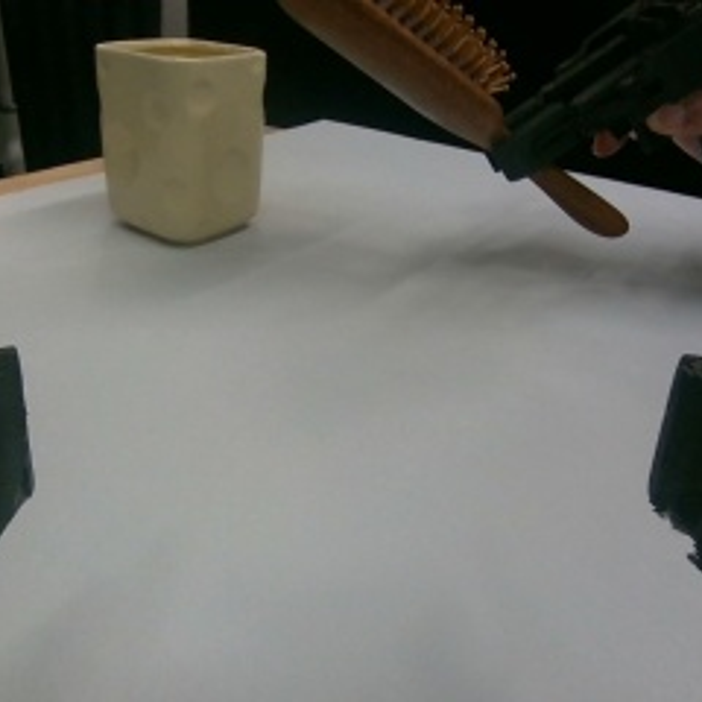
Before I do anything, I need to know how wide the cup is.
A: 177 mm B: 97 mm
B
